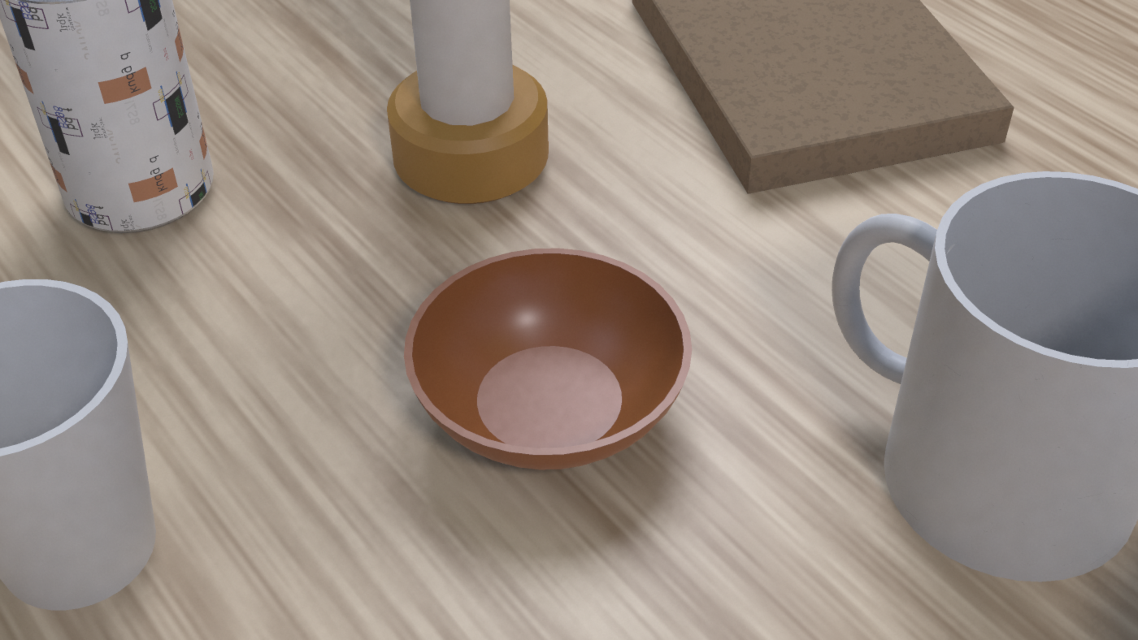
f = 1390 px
Which is closer: the mug at pixel (998, 402), the bowl at pixel (548, 356)? Answer in a sentence.
It's the mug.

Tell me if the cup at pixel (78, 466) is nearer to the camera than 0.6 m.
yes

Which is farther from the spot the photo was taken from, point (912, 283) or point (36, 347)? Answer in a sentence.
The farther one is point (912, 283).

depth of point (24, 350)
Tell me briefly.
Close to 0.461 m.

Depth-wise, point (991, 303) or point (94, 209): which comes first? Answer in a sentence.
The closer one is point (991, 303).

How much distance separates the camera from point (496, 69)? Tell me briefly.
Somewhere near 0.587 m.

Compute the depth of point (155, 456) in camera coordinates. Answer in a sentence.
Its depth is about 0.515 m.

